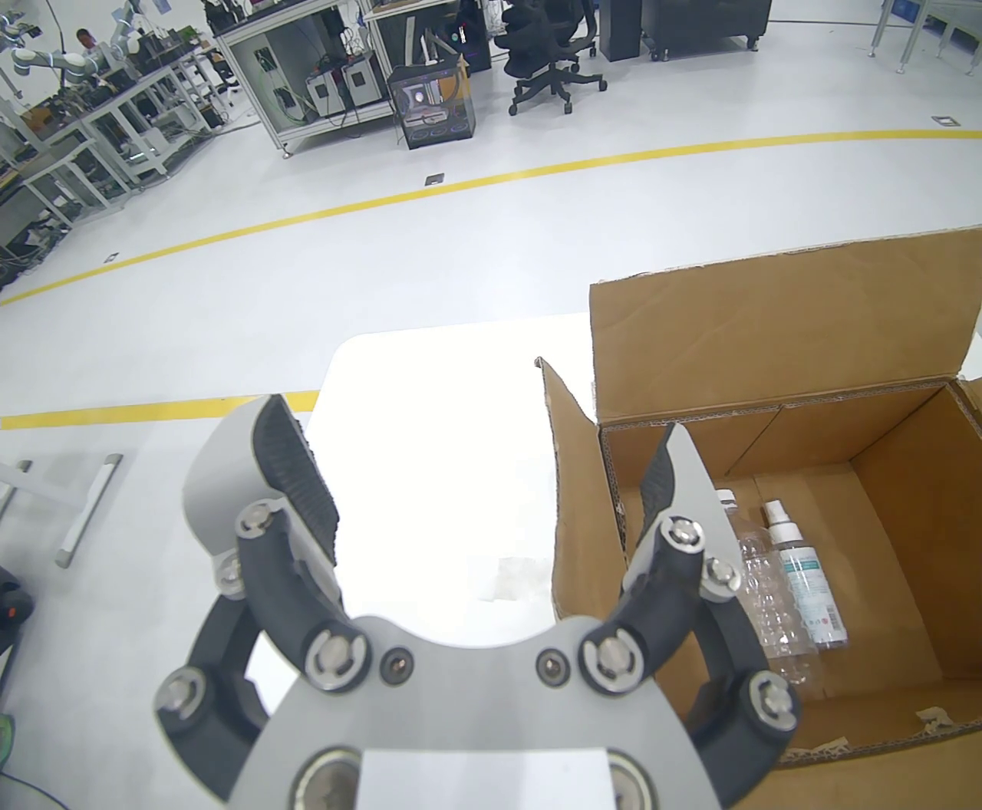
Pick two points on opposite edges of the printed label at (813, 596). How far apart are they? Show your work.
True span: about 8.4 cm
Edges: (795, 548), (831, 643)
Span in the image = sqrt((831 - 795)^2 + (643 - 548)^2) = 102 px
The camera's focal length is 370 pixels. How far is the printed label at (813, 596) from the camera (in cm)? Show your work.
Distance from the camera = focal length * true span / span in the image = 370 * 8.4 / 102 = 30.5 cm
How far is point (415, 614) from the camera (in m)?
0.41
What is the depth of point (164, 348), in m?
1.85
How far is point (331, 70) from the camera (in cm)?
251.2
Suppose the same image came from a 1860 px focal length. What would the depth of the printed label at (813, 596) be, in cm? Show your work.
Distance from the camera = focal length * true span / span in the image = 1860 * 8.4 / 102 = 153.2 cm
